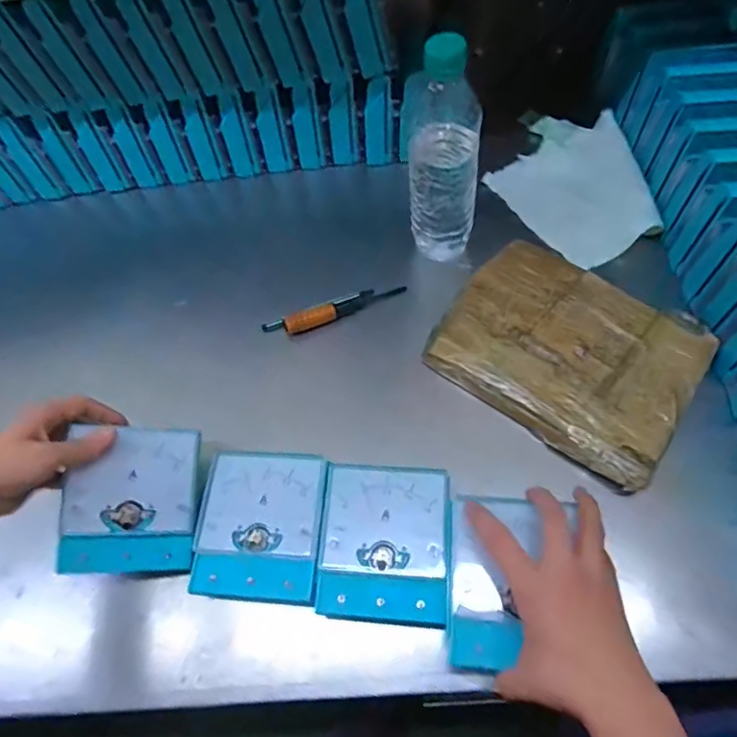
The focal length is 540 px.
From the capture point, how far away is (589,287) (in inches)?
20.60

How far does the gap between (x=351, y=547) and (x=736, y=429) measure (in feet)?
1.18

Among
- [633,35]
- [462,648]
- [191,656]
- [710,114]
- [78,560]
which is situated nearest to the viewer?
[462,648]

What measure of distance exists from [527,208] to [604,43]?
22.9 centimetres

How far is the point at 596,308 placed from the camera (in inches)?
20.14

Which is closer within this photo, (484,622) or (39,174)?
(484,622)

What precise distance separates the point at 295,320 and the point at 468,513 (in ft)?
0.86

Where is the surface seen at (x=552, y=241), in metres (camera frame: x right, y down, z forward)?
(0.208, -0.144, 0.604)

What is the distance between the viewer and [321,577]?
1.353 feet

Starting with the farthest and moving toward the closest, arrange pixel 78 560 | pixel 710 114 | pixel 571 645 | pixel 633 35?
pixel 633 35, pixel 710 114, pixel 78 560, pixel 571 645

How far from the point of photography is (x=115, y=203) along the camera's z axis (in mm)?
712

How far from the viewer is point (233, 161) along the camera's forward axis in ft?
2.19

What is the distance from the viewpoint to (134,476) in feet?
1.42

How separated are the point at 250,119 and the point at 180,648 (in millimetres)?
983

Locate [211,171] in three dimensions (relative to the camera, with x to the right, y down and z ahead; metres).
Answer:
(-0.200, -0.250, 0.681)

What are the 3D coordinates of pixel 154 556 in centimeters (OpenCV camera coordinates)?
(-17.3, 15.2, 43.3)

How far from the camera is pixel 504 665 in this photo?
355 mm

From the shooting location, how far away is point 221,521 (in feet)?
1.43

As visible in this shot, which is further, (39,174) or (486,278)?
(39,174)

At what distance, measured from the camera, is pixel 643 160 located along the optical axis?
60.2cm

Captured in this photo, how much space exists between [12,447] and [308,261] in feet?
1.99

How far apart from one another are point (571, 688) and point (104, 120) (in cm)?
69.5

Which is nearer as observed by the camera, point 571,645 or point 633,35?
point 571,645
